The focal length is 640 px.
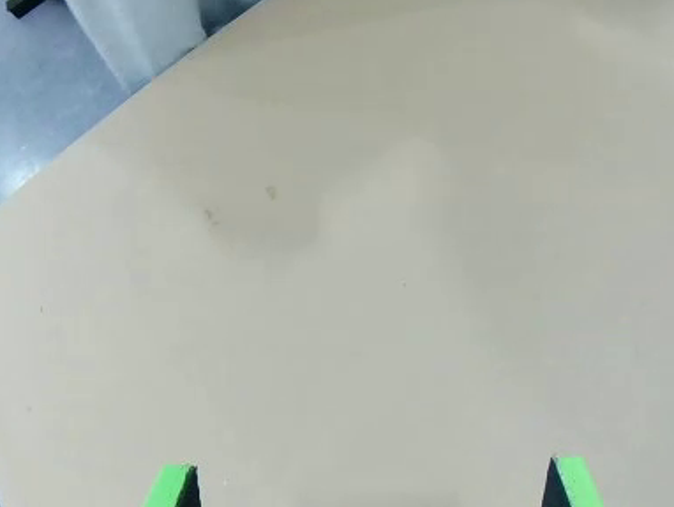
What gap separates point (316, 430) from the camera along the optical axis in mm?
456

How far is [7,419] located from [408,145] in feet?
1.434

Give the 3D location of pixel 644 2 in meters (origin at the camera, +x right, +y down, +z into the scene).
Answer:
(0.275, -0.218, 0.487)

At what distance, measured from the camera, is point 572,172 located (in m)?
0.464

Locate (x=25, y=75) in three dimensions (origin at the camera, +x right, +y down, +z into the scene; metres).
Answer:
(-1.017, -0.601, 1.879)

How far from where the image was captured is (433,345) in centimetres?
45.4

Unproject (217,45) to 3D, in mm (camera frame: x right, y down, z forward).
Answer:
(-112, -202, 586)

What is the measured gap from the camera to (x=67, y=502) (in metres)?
0.487

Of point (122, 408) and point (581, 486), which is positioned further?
point (122, 408)

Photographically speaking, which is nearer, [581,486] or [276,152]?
[581,486]

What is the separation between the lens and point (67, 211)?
57.5 centimetres

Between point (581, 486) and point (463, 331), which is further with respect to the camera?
point (463, 331)

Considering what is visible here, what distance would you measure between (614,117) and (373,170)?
0.201 meters

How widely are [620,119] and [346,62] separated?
23.7 centimetres

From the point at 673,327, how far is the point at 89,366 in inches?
18.58

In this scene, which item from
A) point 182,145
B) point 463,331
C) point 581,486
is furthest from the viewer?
point 182,145

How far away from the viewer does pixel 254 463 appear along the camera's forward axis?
0.459 metres

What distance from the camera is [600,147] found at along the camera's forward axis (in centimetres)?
46.3

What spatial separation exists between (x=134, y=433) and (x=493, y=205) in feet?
1.107

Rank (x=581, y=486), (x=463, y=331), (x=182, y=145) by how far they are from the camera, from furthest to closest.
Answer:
(x=182, y=145) → (x=463, y=331) → (x=581, y=486)

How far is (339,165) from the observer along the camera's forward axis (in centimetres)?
51.5

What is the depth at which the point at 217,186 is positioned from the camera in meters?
0.539

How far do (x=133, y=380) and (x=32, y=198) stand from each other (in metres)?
0.230
